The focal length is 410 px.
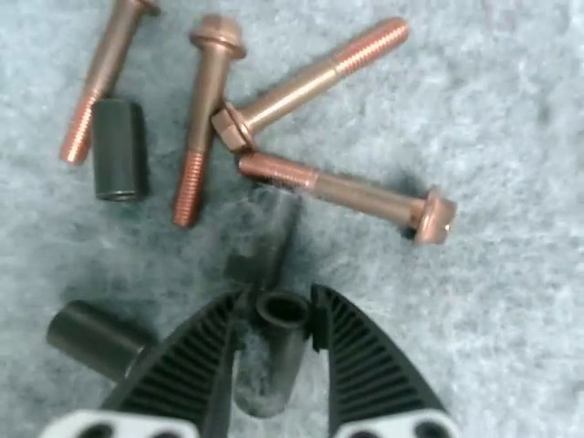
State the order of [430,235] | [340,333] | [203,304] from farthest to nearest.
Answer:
[203,304], [430,235], [340,333]

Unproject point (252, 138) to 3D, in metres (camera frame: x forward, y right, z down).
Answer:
(0.143, -0.018, -0.028)

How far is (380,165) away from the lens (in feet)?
0.474

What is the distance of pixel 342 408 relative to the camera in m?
0.083

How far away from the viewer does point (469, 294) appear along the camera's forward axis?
137 millimetres

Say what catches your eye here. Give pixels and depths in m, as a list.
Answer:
- grey felt tabletop (511, 109): 0.141 m

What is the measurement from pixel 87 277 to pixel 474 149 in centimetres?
14.8

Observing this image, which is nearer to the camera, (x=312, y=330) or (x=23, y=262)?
(x=312, y=330)

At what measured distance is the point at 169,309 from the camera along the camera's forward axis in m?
0.150

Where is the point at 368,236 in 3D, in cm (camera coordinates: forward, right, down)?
(14.2, 2.3, 0.6)

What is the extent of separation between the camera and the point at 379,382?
0.289 ft

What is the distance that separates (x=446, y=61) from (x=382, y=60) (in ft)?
0.073

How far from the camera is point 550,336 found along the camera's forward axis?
0.133 meters

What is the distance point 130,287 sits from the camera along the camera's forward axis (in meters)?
0.153

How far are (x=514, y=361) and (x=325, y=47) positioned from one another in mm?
126

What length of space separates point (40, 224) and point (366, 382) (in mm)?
139

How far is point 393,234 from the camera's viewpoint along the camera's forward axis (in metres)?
0.141

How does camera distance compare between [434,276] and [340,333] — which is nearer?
[340,333]
